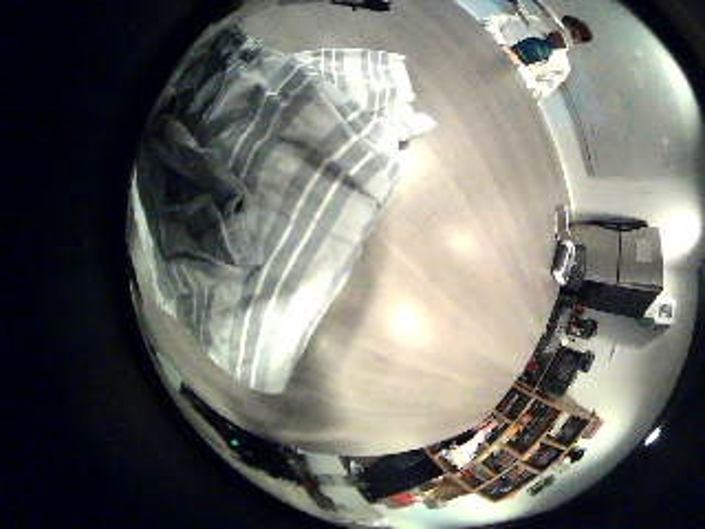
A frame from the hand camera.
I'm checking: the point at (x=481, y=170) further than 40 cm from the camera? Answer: No
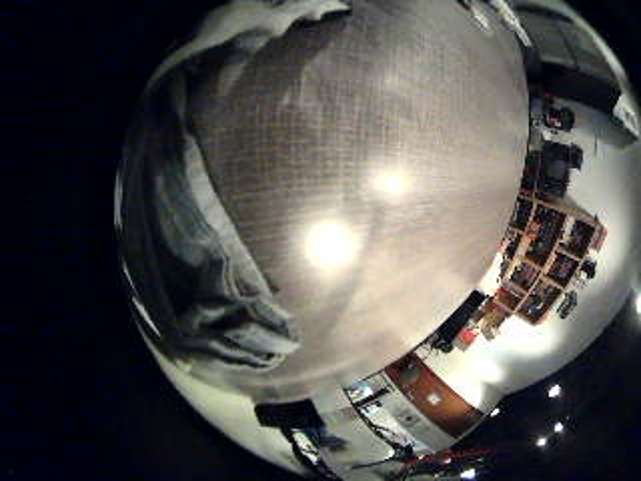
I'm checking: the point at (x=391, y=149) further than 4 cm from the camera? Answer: Yes
